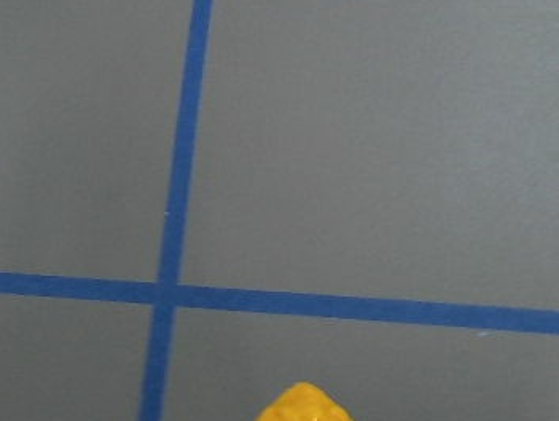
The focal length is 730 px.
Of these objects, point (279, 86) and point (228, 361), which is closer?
point (228, 361)

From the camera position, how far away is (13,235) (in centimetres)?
34.1

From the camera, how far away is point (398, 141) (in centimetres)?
34.5

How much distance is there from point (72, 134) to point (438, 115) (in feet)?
0.58

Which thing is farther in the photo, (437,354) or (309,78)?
(309,78)

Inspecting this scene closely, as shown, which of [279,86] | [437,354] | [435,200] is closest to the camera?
[437,354]

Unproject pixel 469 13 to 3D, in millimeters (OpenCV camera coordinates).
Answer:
(92, -95, 370)

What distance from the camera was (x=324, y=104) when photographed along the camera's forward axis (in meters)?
0.36

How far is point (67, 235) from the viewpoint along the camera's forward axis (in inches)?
13.34

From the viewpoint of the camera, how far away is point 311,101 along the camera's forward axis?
1.172 ft

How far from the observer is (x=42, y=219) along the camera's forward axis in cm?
34.3

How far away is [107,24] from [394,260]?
193 millimetres

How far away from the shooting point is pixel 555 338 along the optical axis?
30.4 centimetres

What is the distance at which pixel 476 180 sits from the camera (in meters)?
0.33

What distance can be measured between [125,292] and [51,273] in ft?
0.12

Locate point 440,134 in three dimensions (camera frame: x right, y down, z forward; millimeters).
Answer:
(74, -34, 345)

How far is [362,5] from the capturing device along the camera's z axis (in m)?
0.38

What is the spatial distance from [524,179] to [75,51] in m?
0.23

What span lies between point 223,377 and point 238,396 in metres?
0.01

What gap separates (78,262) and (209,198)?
67 mm

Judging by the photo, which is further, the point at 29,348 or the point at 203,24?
the point at 203,24

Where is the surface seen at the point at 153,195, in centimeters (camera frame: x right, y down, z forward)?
(-5.9, -0.7, 34.4)

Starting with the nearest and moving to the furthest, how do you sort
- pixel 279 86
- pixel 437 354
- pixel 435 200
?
pixel 437 354, pixel 435 200, pixel 279 86
